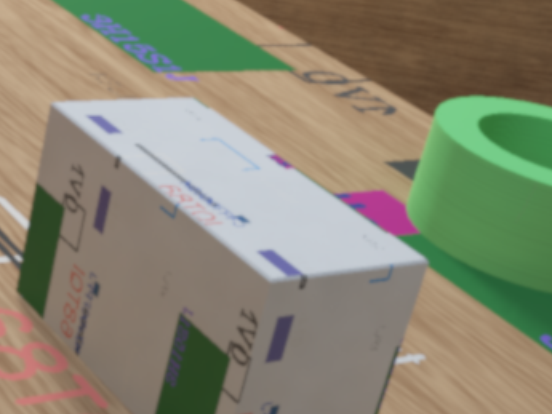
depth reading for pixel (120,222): 44.8 centimeters.
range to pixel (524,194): 61.3 centimeters.
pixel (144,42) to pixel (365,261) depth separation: 40.0 centimeters.
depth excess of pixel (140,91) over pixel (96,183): 28.0 centimeters.
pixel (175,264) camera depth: 42.7 centimeters.
